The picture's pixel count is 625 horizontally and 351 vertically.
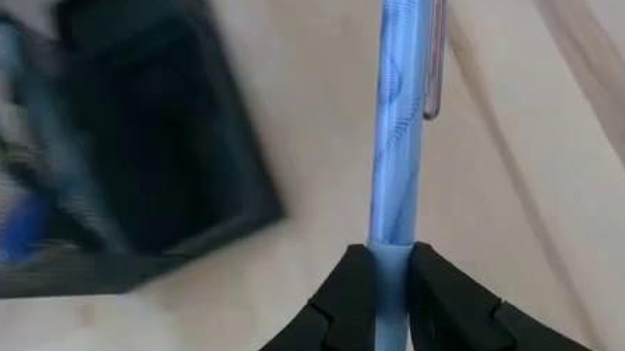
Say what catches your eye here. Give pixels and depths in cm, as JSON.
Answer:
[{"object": "pale blue pen", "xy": [403, 80], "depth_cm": 9.2}]

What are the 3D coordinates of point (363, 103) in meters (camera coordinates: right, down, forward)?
(0.026, -0.036, 0.227)

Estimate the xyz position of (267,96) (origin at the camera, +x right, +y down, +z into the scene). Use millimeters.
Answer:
(-24, -42, 247)

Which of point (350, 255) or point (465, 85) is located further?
point (465, 85)

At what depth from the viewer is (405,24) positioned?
9.0 cm

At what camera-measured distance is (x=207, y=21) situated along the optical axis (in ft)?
0.91

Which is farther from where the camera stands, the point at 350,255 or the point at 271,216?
the point at 271,216

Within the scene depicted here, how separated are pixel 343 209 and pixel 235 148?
70 mm

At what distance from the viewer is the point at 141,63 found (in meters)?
0.28

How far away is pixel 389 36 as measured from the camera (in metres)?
0.09

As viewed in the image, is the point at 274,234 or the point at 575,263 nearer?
the point at 575,263

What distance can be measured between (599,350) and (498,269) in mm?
48

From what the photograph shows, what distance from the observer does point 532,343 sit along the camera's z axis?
5.7 centimetres

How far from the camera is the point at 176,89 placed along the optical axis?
266mm

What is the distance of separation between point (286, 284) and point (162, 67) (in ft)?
0.49

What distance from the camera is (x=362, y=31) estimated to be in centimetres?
23.9

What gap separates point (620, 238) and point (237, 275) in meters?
0.17

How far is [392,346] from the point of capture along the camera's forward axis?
0.09m
